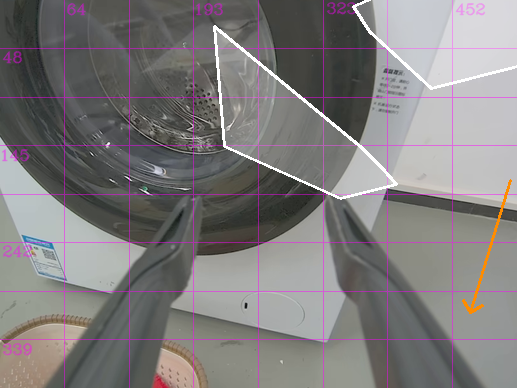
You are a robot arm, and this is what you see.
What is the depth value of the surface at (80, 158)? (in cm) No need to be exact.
46
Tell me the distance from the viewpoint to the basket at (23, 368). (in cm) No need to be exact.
45
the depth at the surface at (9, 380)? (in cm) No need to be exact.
44
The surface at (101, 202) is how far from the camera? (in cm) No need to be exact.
47
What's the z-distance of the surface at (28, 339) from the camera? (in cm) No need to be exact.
45
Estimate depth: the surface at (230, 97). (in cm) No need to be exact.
42
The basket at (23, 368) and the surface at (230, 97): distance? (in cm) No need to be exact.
50
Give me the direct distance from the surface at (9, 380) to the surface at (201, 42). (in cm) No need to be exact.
54
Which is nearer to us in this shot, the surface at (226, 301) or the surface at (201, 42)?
surface at (201, 42)
